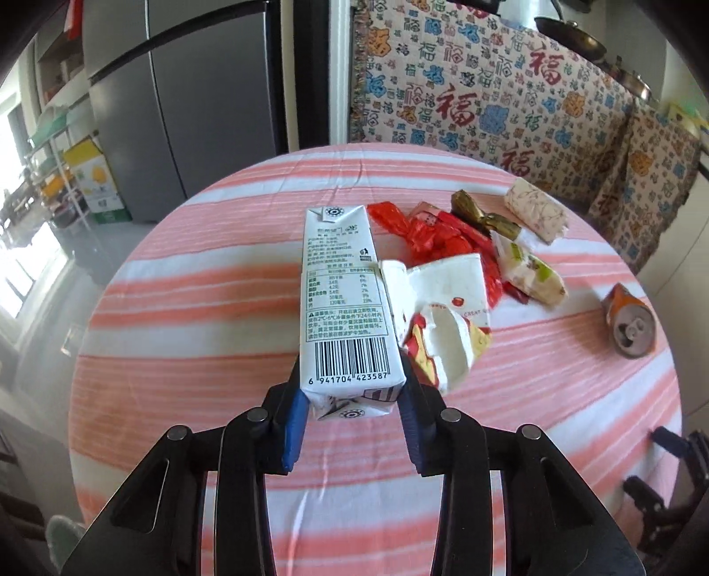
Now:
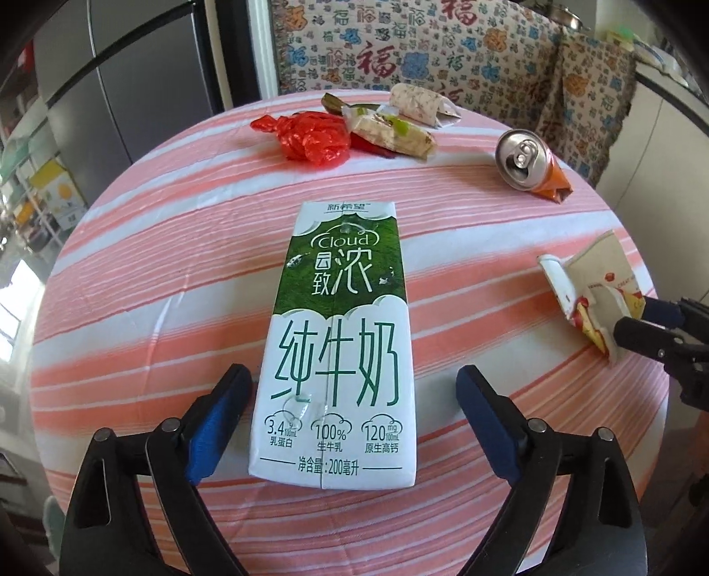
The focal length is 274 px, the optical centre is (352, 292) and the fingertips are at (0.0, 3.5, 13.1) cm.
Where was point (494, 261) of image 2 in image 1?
[591, 447]
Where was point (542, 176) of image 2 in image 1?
[642, 351]
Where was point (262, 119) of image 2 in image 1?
[385, 210]
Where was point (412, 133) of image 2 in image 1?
[551, 281]
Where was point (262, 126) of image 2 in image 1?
[385, 220]
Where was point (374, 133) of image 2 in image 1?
[518, 276]
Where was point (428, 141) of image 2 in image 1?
[562, 292]
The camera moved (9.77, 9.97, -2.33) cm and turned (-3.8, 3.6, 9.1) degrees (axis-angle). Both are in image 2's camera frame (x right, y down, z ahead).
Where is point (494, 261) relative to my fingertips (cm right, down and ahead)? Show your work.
Same point in image 1: (591, 447)
Lens distortion: too large to triangulate
Depth ≈ 16.4 cm
Right of the camera ≈ 9.4 cm
Down from the camera ≈ -2.1 cm
From the fingertips = (right, down, depth) − fingertips = (9.4, -2.1, 16.4) − (0.0, 3.5, 13.1) = (9.4, -5.6, 3.3) cm
Would the fingertips close on that exact spot? no
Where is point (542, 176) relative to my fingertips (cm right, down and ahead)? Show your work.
Same point in image 1: (642, 351)
Lens distortion: too large to triangulate
Depth ≈ 17.2 cm
Right of the camera ≈ 15.8 cm
Down from the camera ≈ -9.7 cm
From the fingertips = (right, down, depth) − fingertips = (15.8, -9.7, 17.2) − (0.0, 3.5, 13.1) = (15.8, -13.2, 4.1) cm
Would the fingertips close on that exact spot? no
